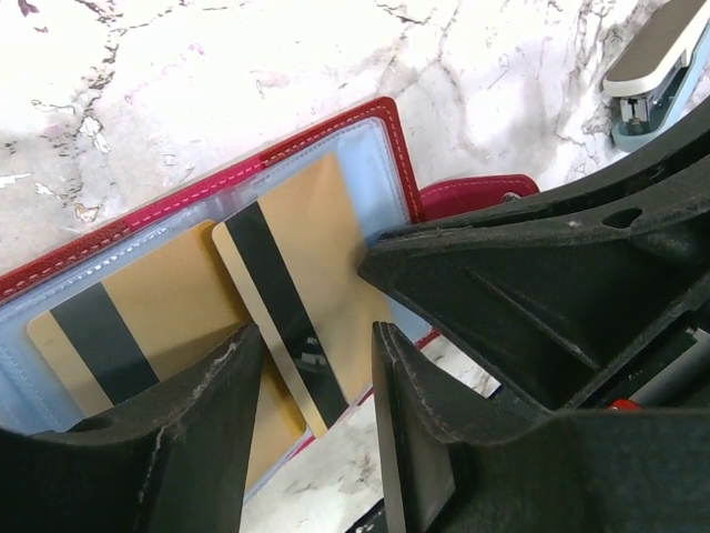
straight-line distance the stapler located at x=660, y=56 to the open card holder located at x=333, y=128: 226 mm
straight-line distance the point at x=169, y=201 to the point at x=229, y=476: 75 mm
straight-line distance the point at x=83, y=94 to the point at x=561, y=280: 138 mm
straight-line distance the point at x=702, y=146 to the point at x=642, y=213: 35 mm
